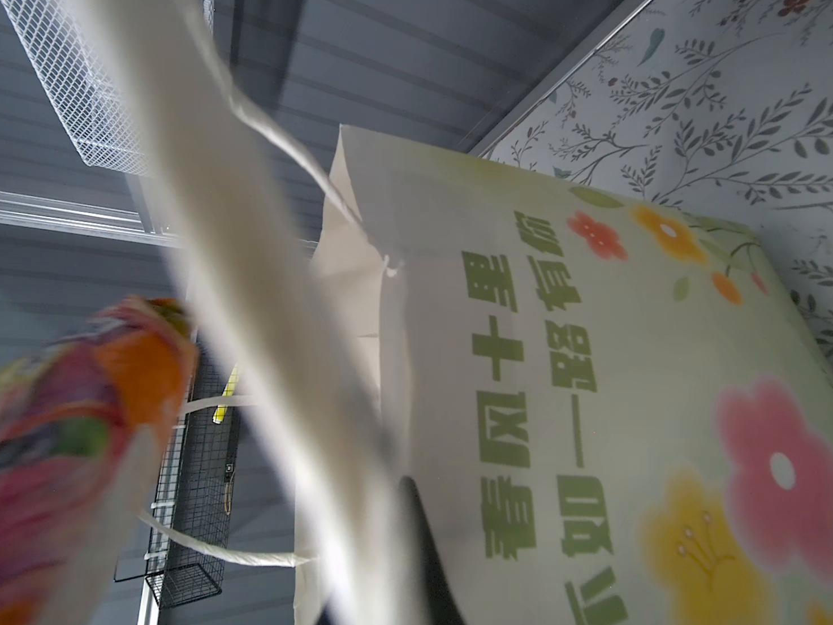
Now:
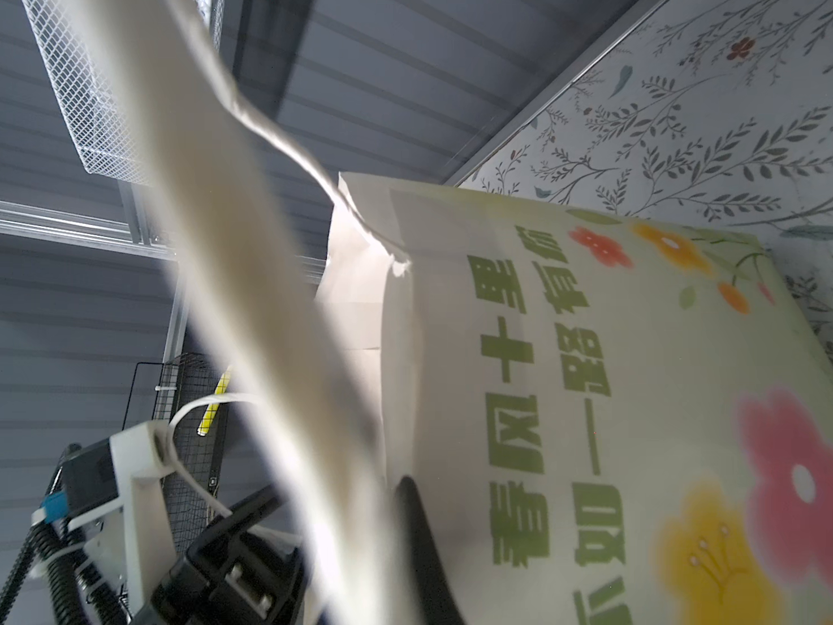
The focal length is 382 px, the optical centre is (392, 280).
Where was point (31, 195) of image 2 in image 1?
[42, 187]
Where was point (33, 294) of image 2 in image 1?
[50, 285]
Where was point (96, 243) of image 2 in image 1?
[109, 233]
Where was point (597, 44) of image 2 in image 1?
[624, 5]
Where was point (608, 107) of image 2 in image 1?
[636, 77]
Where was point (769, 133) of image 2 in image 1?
[827, 101]
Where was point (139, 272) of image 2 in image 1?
[146, 261]
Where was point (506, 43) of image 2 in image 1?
[522, 9]
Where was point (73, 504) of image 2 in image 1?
moved
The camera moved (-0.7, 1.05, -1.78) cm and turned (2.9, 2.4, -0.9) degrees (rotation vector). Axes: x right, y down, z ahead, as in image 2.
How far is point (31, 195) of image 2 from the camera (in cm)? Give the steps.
Match in image 1: (42, 187)
Lens distortion: small
Corrected for the turn = (42, 187) rotated by (-2.9, -2.4, 0.9) degrees = (17, 198)
Shift in x = 17 − 31 = -14 px
Pixels from centre = 17 − 392 = -375 px
Depth = (focal length × move right − pixels from centre × move ahead) / shift = (382 × (-0.7) − (-375) × (-1.78)) / (-14) = (-267.4 − 667.5) / (-14) = -934.9 / (-14) = 66.8 cm
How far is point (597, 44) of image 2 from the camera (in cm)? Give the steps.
Match in image 1: (624, 5)
Lens distortion: small, but non-square pixels can throw off triangulation
Depth ≈ 39.1 cm
